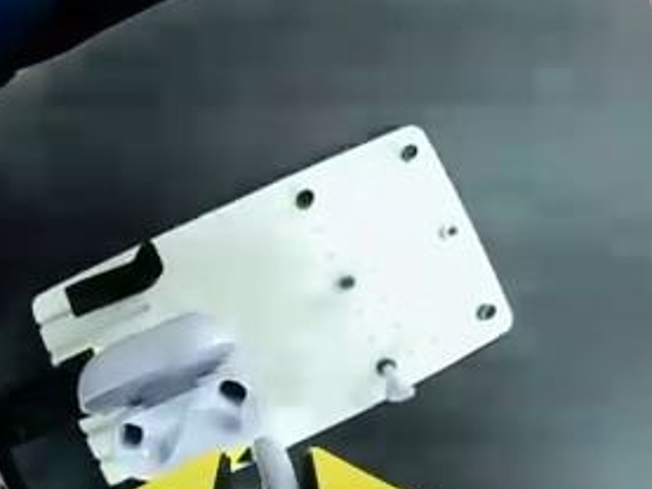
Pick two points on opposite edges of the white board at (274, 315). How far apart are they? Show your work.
Physical span ≈ 15.8 cm
Edge pixels: (223, 207), (327, 426)
Span in pixels = sqrt((327 - 223)^2 + (426 - 207)^2) = 242 px
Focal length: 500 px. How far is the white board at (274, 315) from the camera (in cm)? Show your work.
Depth = focal length * physical span / span in pixels = 500 * 15.8 / 242 = 32.6 cm
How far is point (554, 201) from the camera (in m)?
0.342
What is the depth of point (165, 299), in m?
0.316
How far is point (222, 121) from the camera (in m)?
0.338
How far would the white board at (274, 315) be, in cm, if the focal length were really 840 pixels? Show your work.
Depth = focal length * physical span / span in pixels = 840 * 15.8 / 242 = 54.8 cm
